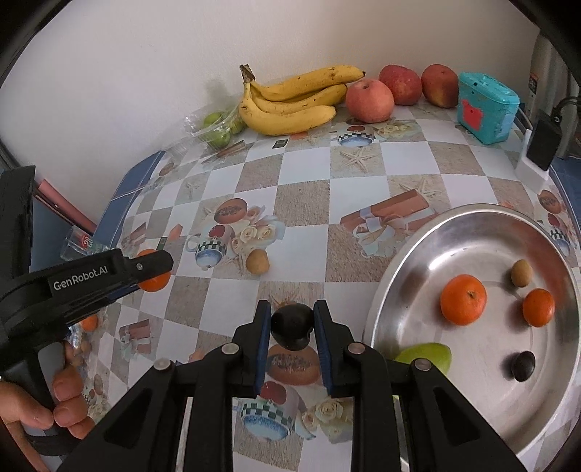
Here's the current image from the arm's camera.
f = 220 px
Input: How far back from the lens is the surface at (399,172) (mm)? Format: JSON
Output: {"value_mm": 220}
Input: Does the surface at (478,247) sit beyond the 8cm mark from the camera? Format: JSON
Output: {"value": true}
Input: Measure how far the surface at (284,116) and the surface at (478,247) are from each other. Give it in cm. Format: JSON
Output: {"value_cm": 31.2}
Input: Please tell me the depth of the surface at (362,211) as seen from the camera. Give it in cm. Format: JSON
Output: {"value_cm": 21.7}
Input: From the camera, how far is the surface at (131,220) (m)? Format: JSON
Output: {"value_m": 0.389}
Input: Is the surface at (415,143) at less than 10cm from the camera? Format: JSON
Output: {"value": false}
